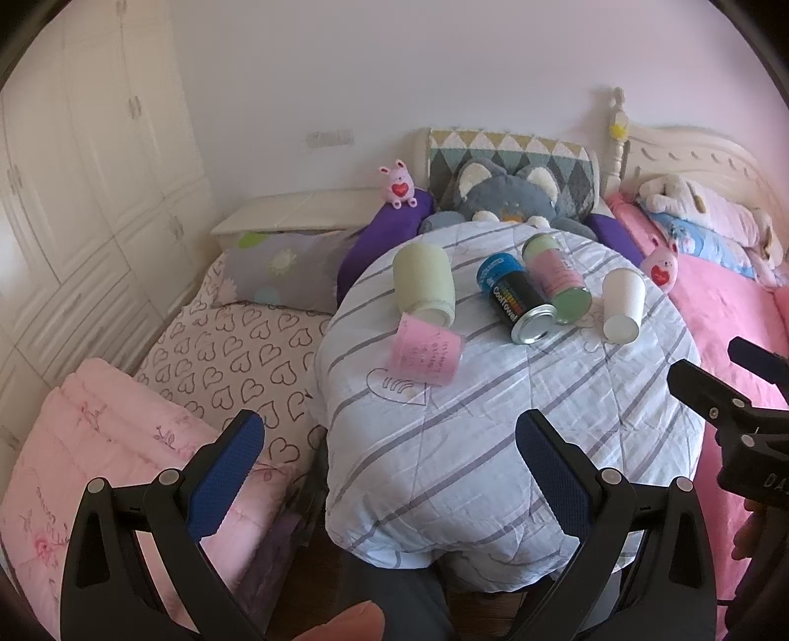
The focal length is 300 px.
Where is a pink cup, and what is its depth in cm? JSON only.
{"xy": [427, 355], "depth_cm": 28.8}
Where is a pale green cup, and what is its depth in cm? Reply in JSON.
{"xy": [424, 284], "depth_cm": 34.9}
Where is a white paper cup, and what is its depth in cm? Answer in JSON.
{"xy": [623, 306], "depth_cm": 29.8}
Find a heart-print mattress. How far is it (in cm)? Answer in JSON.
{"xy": [232, 345], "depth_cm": 101.5}
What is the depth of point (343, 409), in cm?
31.6
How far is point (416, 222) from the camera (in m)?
0.95
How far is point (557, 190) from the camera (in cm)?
90.6
